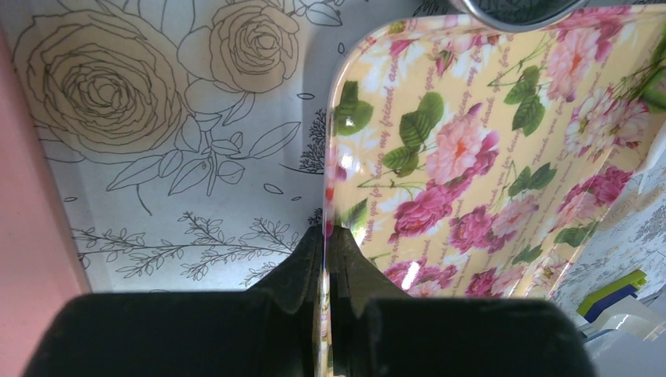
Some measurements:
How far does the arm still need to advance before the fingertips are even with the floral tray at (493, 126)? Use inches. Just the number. 1.5
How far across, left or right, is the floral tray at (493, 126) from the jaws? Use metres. right: 0.074
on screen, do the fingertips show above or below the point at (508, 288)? above
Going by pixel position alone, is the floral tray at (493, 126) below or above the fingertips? above
